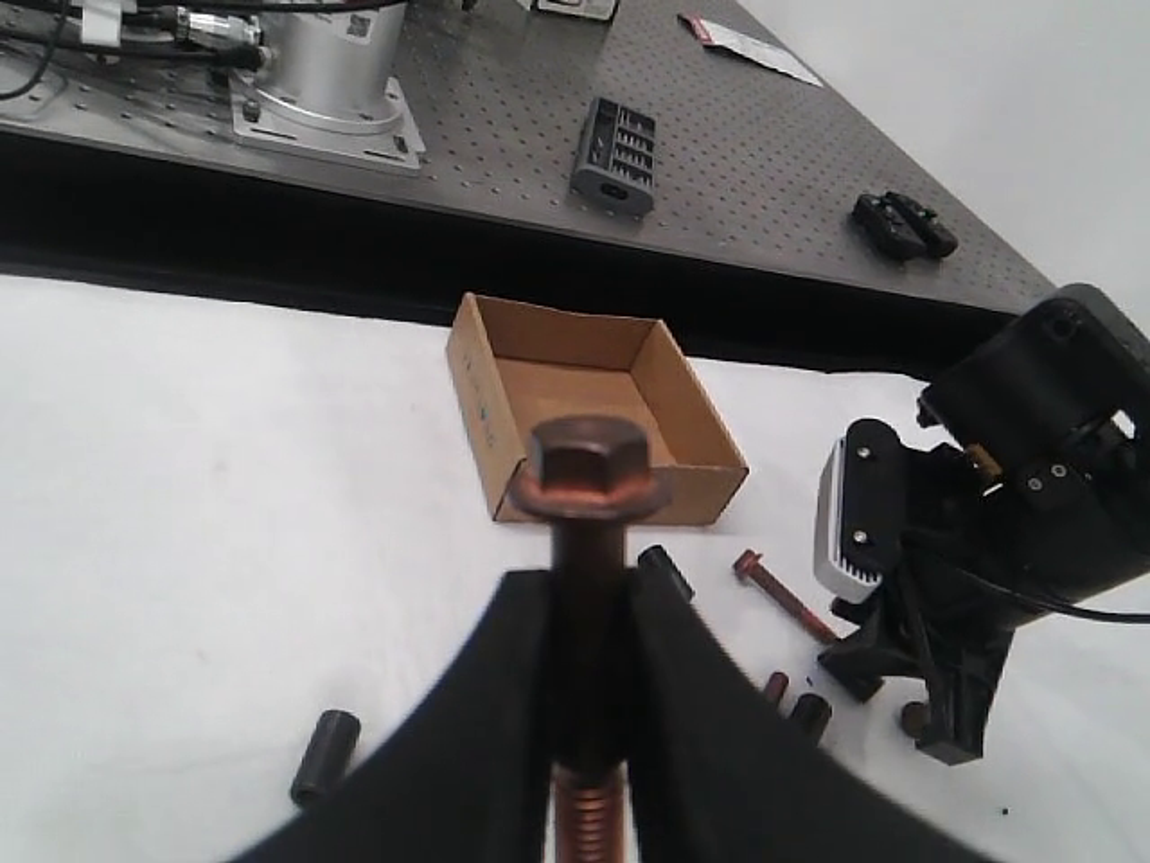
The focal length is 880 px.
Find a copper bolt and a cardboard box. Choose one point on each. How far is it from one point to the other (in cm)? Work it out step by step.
Copper bolt: pixel (748, 567), depth ~ 52.1 cm
Cardboard box: pixel (529, 364), depth ~ 61.2 cm
Offset across the image ~ 18.1 cm
Depth offset = 61.2 - 52.1 = 9.1 cm
Distance = sqrt(offset across the image**2 + depth offset**2) = sqrt(18.1**2 + 9.1**2) = 20.3 cm
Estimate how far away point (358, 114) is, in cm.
63.6
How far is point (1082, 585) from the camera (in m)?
0.352
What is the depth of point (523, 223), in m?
0.651
